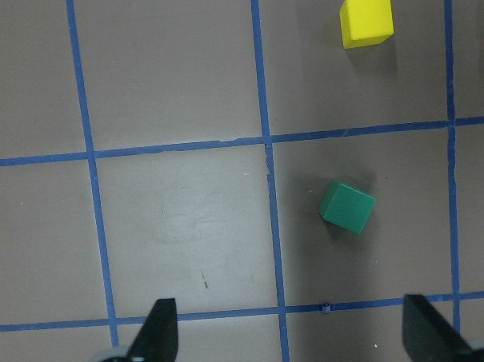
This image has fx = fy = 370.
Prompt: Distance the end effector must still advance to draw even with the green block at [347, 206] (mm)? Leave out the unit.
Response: 288

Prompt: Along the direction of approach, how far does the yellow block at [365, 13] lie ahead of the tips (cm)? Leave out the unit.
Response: 29.1

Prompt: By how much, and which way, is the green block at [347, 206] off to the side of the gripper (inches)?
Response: right 3.7

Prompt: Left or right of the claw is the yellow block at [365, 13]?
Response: right

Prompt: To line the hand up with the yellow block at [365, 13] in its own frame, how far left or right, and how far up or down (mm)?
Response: right 108 / up 207

